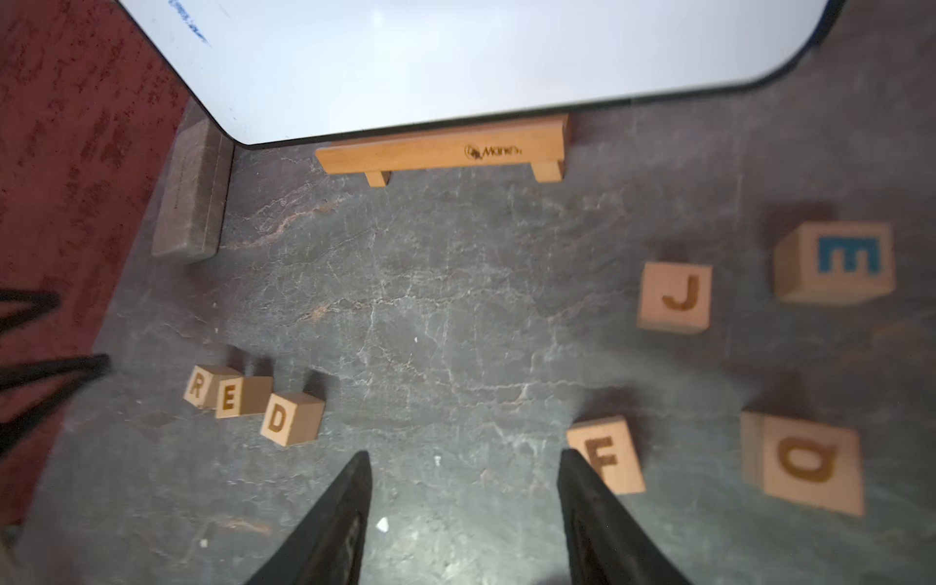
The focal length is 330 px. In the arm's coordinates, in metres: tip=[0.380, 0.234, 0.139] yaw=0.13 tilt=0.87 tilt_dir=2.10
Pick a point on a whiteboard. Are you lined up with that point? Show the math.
Whiteboard: pixel (294, 69)
Spot straight below the gripper: (548, 436)
Error right in the image ~ -0.140 m
Error up in the image ~ 0.224 m
Image right, in the arm's axes = (cos(yaw), sin(yaw)) = (cos(0.13), sin(0.13)) = (0.992, 0.130)
Image up, in the arm's axes = (-sin(yaw), cos(yaw)) = (-0.130, 0.992)
Move = error right * image right + error up * image up = -0.140 * (0.992, 0.130) + 0.224 * (-0.130, 0.992) = (-0.168, 0.204) m
New position = tip + move = (0.380, 0.234) + (-0.168, 0.204) = (0.212, 0.438) m
Distance to move = sqrt((-0.168)**2 + 0.204**2) = 0.264 m
Lined up (within 0.02 m)? 0.264 >= 0.02, so no
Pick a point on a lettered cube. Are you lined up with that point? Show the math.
Lettered cube: pixel (801, 458)
Spot straight below the gripper: (548, 436)
Error right in the image ~ 0.109 m
Error up in the image ~ -0.001 m
Image right, in the arm's axes = (cos(yaw), sin(yaw)) = (cos(0.13), sin(0.13)) = (0.992, 0.130)
Image up, in the arm's axes = (-sin(yaw), cos(yaw)) = (-0.130, 0.992)
Move = error right * image right + error up * image up = 0.109 * (0.992, 0.130) + (-0.001) * (-0.130, 0.992) = (0.108, 0.013) m
New position = tip + move = (0.380, 0.234) + (0.108, 0.013) = (0.488, 0.247) m
Distance to move = sqrt(0.108**2 + 0.013**2) = 0.109 m
Lined up (within 0.02 m)? 0.109 >= 0.02, so no
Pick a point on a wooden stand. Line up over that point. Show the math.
Wooden stand: pixel (521, 141)
Spot straight below the gripper: (548, 436)
Error right in the image ~ 0.008 m, ignoring height (the point only appears left of the landing spot because of the viewpoint)
Error up in the image ~ 0.153 m
Image right, in the arm's axes = (cos(yaw), sin(yaw)) = (cos(0.13), sin(0.13)) = (0.992, 0.130)
Image up, in the arm's axes = (-sin(yaw), cos(yaw)) = (-0.130, 0.992)
Move = error right * image right + error up * image up = 0.008 * (0.992, 0.130) + 0.153 * (-0.130, 0.992) = (-0.012, 0.153) m
New position = tip + move = (0.380, 0.234) + (-0.012, 0.153) = (0.368, 0.387) m
Distance to move = sqrt((-0.012)**2 + 0.153**2) = 0.153 m
Lined up already (within 0.02 m)? 0.153 >= 0.02, so no
